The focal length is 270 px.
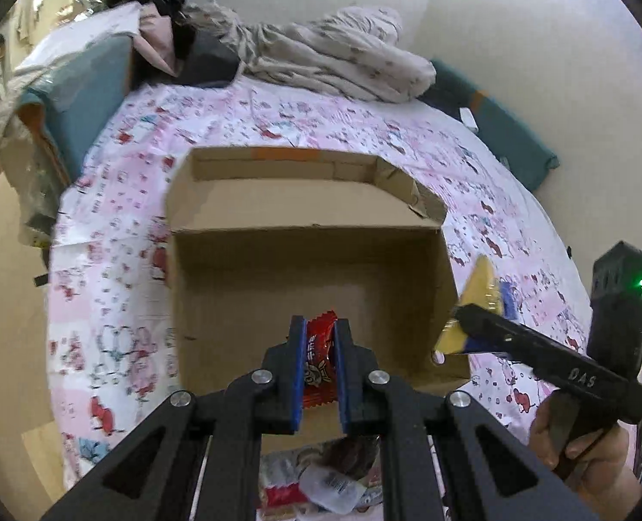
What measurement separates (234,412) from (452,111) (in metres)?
1.414

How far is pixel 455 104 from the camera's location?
1.038 metres

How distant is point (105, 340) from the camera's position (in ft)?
0.761

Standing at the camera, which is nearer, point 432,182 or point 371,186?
point 371,186

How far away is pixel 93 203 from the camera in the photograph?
0.310m

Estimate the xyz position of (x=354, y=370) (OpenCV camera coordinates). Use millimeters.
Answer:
(11, 36, 80)

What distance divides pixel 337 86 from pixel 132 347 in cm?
93.6

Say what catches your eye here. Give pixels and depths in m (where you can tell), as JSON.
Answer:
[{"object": "pink patterned bed", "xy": [115, 258], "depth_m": 0.288}, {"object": "small red snack packet", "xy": [320, 360]}, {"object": "open cardboard box", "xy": [308, 283], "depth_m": 0.322}]

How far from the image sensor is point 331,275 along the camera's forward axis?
13.16 inches

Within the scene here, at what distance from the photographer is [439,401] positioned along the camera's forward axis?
0.067 m

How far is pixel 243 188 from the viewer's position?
30.8cm

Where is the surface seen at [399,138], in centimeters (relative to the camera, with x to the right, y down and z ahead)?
(22.6, -35.1, 68.1)

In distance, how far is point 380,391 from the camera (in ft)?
0.228

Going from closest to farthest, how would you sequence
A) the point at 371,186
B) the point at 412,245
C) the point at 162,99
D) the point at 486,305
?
the point at 486,305 < the point at 412,245 < the point at 371,186 < the point at 162,99

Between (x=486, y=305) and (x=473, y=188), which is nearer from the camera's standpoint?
(x=486, y=305)

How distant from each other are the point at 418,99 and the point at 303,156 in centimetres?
104.8

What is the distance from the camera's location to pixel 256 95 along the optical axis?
2.176 feet

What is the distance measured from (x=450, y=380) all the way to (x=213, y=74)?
937 mm
